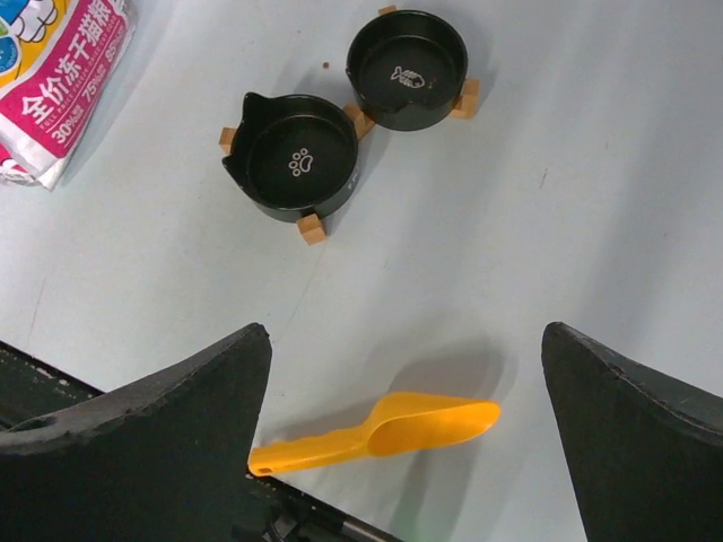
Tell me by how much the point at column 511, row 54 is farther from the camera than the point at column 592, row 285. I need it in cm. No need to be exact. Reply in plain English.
Subtracting the depth of the point at column 592, row 285 from that of the point at column 511, row 54 gives 8 cm.
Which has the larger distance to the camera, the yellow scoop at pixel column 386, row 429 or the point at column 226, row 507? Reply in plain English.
Comparing the point at column 226, row 507 and the yellow scoop at pixel column 386, row 429, the more distant object is the yellow scoop at pixel column 386, row 429.
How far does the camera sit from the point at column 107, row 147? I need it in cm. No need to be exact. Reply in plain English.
Looking through the camera, the point at column 107, row 147 is about 58 cm away.
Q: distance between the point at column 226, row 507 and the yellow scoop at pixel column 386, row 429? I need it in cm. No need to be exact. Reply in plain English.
Measured in 3D, the distance from the point at column 226, row 507 to the yellow scoop at pixel column 386, row 429 is 33 cm.
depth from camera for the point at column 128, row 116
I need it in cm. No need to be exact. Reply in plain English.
From the lens, the point at column 128, row 116 is about 58 cm away.
